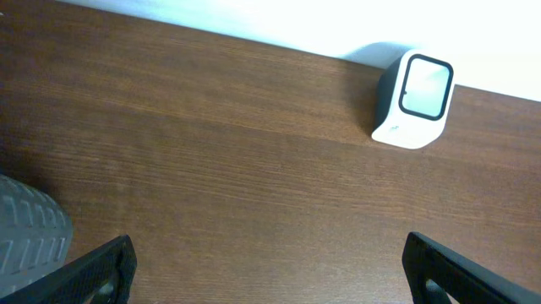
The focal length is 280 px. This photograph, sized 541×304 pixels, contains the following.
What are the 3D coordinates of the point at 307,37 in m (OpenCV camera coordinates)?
(0.055, -0.181, 0.430)

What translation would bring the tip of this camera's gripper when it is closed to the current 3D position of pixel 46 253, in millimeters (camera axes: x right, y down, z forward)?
(-219, 64, 169)

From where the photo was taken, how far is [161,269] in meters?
0.332

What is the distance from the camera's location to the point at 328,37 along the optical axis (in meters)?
0.425

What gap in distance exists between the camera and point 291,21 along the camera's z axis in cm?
40.3

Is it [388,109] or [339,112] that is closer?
[388,109]

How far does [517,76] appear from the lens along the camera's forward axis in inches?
18.20

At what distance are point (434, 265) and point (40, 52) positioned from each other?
0.500 m

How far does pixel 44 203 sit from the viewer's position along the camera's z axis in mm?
279

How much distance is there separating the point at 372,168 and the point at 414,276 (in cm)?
35.0

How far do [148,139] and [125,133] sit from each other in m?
0.031

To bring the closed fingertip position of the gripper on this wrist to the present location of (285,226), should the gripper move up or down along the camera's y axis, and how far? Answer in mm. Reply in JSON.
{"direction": "down", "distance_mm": 67}

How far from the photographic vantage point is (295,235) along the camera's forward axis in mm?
373

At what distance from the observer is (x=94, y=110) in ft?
1.206

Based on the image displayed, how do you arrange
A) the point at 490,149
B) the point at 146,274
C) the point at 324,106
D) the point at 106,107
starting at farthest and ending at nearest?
the point at 490,149
the point at 324,106
the point at 106,107
the point at 146,274

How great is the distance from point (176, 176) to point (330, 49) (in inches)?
12.32

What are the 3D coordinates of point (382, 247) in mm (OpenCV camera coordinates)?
(158, 136, 391)

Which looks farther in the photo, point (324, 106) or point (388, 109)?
point (324, 106)

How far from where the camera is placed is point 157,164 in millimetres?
364

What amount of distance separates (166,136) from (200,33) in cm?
17.6

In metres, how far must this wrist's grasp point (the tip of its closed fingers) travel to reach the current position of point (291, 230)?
0.289

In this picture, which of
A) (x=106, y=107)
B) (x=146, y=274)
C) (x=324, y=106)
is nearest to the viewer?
(x=146, y=274)

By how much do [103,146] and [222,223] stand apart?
186mm

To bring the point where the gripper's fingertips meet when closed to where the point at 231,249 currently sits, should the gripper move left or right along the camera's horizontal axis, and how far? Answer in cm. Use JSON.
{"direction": "left", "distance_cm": 5.2}

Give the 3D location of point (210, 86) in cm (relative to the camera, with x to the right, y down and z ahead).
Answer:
(-9.1, -9.9, 40.7)

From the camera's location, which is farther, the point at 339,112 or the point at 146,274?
the point at 339,112

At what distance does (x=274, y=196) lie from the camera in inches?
15.04
